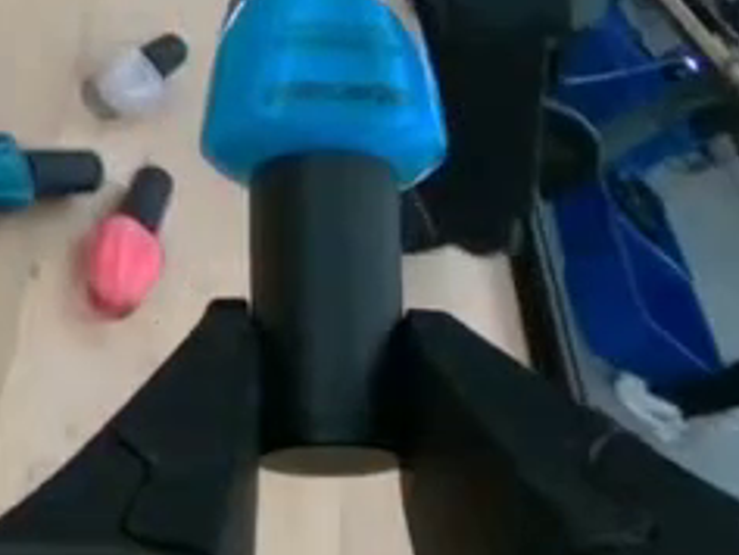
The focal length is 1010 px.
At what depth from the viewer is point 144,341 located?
32.3 cm

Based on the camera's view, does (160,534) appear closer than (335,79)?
Yes

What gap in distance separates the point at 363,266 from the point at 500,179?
5.9 cm

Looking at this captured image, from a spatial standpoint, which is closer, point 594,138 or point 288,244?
point 288,244

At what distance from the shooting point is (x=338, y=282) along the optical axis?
10.0 cm

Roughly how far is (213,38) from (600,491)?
0.408m

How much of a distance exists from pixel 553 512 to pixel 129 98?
1.043 feet

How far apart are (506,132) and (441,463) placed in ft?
0.253

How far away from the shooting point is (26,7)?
0.350 metres

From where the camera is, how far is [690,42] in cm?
254.1

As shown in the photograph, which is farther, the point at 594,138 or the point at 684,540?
the point at 594,138

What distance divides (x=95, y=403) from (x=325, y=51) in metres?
0.212

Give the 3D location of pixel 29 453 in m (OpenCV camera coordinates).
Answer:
(-0.092, 0.047, 0.266)

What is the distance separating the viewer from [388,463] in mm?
102

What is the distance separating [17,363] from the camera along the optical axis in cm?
27.5

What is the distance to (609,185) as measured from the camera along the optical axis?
3355 millimetres

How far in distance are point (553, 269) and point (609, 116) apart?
2.702 m

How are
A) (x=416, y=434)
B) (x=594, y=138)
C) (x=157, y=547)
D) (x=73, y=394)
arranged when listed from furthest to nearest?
1. (x=594, y=138)
2. (x=73, y=394)
3. (x=416, y=434)
4. (x=157, y=547)

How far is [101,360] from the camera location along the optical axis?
303 mm

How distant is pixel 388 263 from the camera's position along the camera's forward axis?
104 millimetres

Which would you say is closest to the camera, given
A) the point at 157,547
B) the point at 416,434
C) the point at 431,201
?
the point at 157,547

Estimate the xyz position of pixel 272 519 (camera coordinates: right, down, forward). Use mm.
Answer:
(-33, 78, 335)

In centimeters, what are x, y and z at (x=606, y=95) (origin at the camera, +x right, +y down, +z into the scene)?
(72.4, -57.5, 323.6)
